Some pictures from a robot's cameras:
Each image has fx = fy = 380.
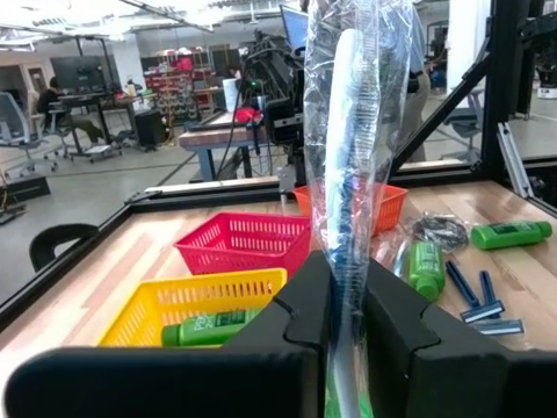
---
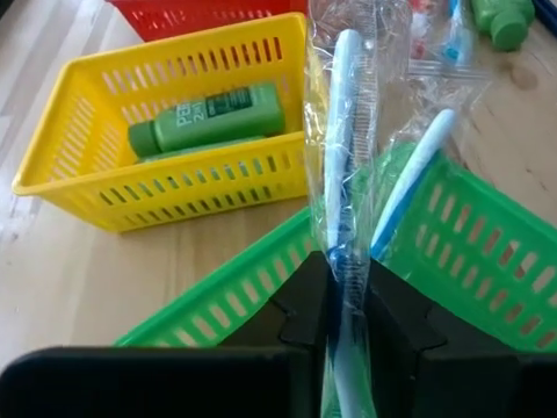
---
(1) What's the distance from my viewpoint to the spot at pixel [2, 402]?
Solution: 3.7 cm
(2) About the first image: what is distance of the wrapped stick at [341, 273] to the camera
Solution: 9.0 cm
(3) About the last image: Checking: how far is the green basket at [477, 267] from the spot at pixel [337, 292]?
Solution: 8.7 cm
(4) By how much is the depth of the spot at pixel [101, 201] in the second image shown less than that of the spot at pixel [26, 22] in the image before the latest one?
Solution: 406.9 cm
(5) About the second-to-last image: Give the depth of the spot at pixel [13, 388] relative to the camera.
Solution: 3.7 cm
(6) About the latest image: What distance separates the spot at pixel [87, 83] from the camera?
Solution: 24.9 cm
